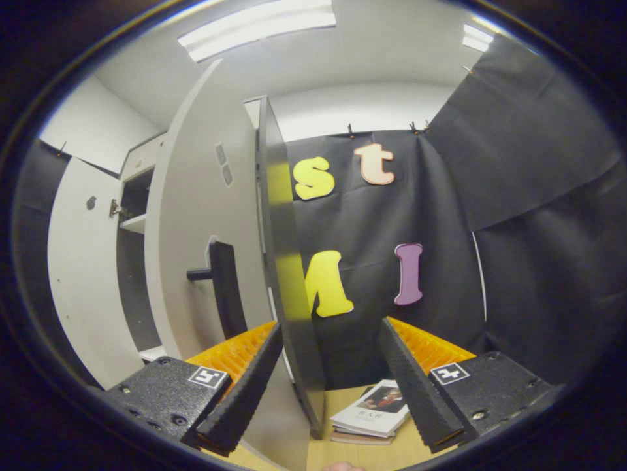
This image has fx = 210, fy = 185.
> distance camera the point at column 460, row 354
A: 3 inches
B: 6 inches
A
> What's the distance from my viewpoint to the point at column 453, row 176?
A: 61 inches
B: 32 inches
B
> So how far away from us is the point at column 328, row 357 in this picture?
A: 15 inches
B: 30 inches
B
